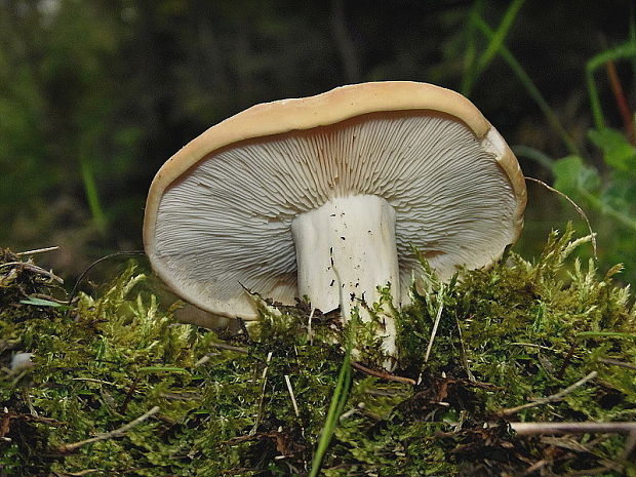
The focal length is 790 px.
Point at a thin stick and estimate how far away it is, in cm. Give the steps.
Position in the image: (109, 434)
Edge pixels: (61, 451), (158, 411)
Apparent size = √((158 - 61)² + (451 - 411)²) = 105 px
True size ≈ 2.0 cm
Distance = focal length · true size / apparent size = 790 · 2.0 / 105 = 15.0 cm
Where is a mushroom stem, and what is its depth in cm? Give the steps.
Position in the image: (349, 256)
Edge pixels: (334, 199), (386, 353)
Apparent size = √((386 - 334)² + (353 - 199)²) = 163 px
True size ≈ 4.0 cm
Distance = focal length · true size / apparent size = 790 · 4.0 / 163 = 19.4 cm
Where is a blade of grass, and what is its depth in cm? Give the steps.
Position in the image: (530, 89)
Edge pixels: (478, 17), (579, 155)
Apparent size = √((579 - 478)² + (155 - 17)²) = 171 px
True size ≈ 5.6 cm
Distance = focal length · true size / apparent size = 790 · 5.6 / 171 = 25.9 cm
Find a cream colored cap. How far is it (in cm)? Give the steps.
Position in the image: (322, 164)
Edge pixels: (144, 223), (513, 155)
Apparent size = √((513 - 144)² + (223 - 155)²) = 375 px
True size ≈ 9.2 cm
Distance = focal length · true size / apparent size = 790 · 9.2 / 375 = 19.4 cm
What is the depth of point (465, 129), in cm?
18.1
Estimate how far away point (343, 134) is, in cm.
18.0
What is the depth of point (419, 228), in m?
0.216
